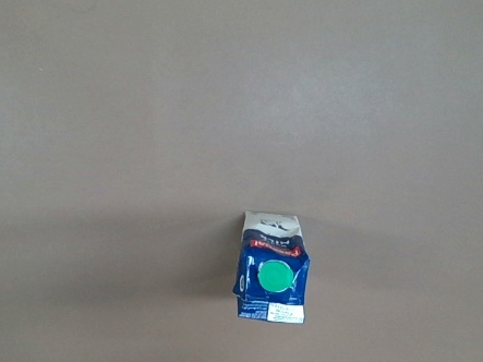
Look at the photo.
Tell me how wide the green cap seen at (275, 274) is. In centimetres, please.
about 3.6 centimeters
